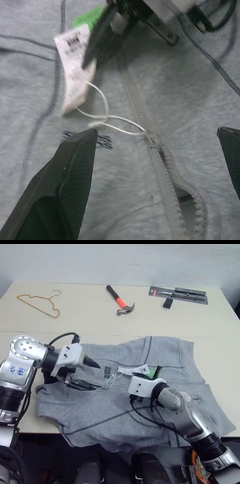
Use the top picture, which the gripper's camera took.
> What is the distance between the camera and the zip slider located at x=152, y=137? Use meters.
It's 0.16 m away.
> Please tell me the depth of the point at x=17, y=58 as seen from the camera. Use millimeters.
Roughly 218 mm.
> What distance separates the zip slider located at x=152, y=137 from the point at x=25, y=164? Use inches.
roughly 4 in
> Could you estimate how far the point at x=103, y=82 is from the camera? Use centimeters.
Estimated at 20 cm.
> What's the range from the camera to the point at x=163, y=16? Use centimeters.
I'd estimate 15 cm.
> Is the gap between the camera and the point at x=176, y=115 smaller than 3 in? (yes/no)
no
